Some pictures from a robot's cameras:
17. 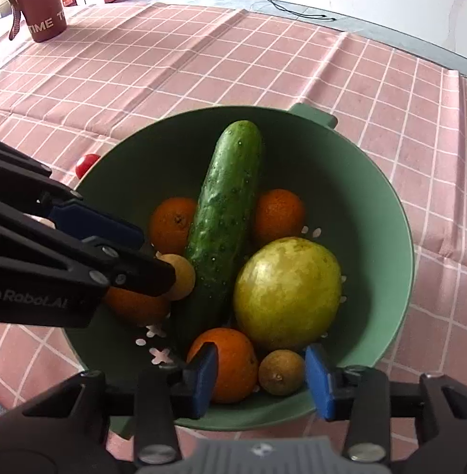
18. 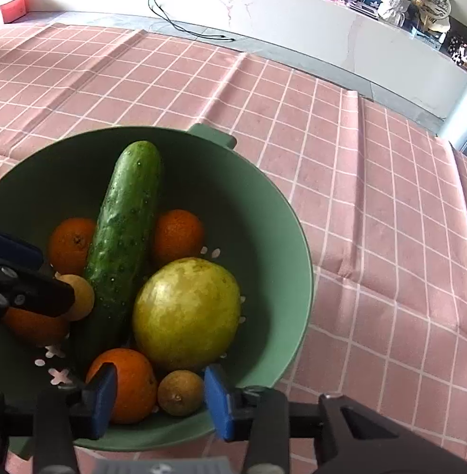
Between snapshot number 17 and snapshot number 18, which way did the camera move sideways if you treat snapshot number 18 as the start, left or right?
left
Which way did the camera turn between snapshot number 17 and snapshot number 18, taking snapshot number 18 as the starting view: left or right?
left
